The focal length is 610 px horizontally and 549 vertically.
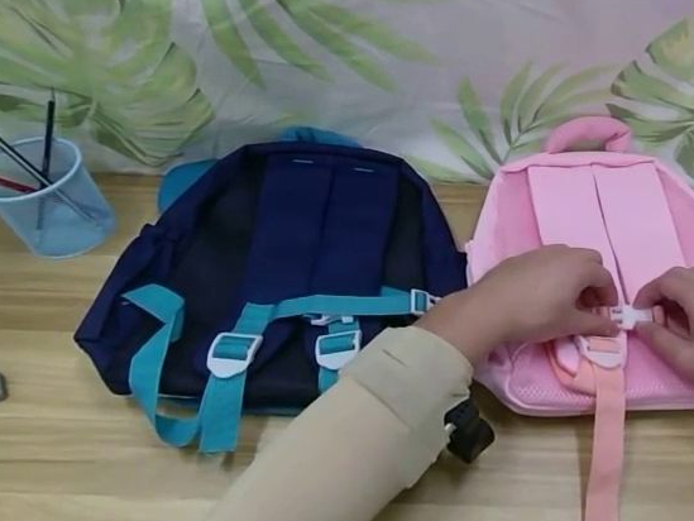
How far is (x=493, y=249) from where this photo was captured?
545 millimetres

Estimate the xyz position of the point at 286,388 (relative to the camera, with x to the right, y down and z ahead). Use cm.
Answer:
(-4.5, 11.4, 53.7)

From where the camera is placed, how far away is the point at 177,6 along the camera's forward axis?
20.15 inches

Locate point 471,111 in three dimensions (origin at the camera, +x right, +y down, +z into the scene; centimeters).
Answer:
(13.1, -17.5, 62.6)

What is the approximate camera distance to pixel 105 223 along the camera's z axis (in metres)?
0.686

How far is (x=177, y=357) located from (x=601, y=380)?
0.328 m

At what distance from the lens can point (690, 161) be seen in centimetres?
61.5

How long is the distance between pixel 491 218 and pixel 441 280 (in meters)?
0.090

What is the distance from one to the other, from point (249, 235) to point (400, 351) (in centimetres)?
25.3

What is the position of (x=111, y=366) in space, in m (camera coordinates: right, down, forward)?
(-0.173, 0.086, 0.527)

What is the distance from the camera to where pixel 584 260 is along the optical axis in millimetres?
460

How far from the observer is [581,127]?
1.998 ft

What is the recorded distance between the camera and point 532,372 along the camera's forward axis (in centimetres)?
46.5

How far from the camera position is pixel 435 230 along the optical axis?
58.3cm

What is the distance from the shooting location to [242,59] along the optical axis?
574 millimetres

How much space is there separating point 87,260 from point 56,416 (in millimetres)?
176

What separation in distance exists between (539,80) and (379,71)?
163mm
